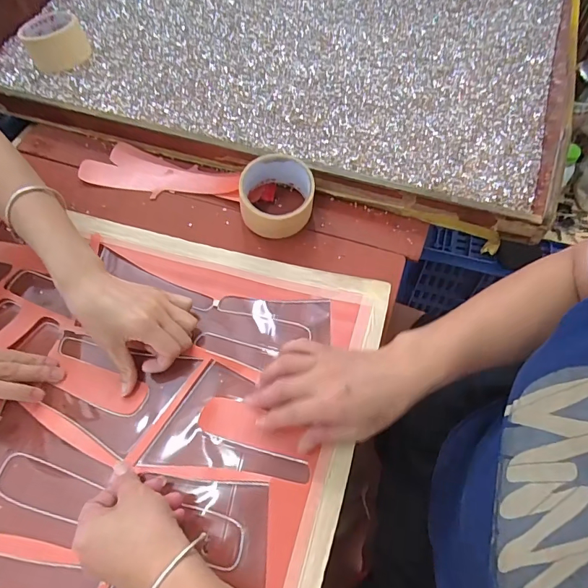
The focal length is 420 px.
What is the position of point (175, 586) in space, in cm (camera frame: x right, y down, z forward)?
(-8.0, 19.7, 28.1)

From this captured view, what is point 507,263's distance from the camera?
828 millimetres

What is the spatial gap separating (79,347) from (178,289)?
0.398 ft

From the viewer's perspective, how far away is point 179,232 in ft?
1.70

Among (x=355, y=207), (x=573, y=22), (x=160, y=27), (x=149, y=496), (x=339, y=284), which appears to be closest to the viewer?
(x=149, y=496)

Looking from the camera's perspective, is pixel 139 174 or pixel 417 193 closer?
pixel 417 193

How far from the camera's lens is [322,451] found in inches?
14.75

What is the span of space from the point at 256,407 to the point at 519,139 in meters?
0.48

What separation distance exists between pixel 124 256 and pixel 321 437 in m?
0.32

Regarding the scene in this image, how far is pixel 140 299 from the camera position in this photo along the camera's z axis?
0.41 m

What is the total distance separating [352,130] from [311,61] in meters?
0.17

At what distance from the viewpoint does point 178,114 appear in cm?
61.4

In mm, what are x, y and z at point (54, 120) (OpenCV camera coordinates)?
(-358, -259, 623)

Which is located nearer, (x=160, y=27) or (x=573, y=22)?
(x=573, y=22)

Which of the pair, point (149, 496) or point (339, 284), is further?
point (339, 284)

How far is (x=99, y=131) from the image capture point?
0.61 meters

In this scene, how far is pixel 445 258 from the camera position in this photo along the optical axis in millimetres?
848

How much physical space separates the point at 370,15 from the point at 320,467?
740 mm

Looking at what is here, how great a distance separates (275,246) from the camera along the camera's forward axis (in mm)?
506

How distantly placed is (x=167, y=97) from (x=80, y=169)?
17.6 centimetres

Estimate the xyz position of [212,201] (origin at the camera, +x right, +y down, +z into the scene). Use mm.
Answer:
(-108, -121, 547)

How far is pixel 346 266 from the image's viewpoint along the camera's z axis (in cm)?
48.8

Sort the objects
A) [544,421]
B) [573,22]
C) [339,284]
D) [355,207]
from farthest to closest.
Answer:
[573,22]
[355,207]
[339,284]
[544,421]
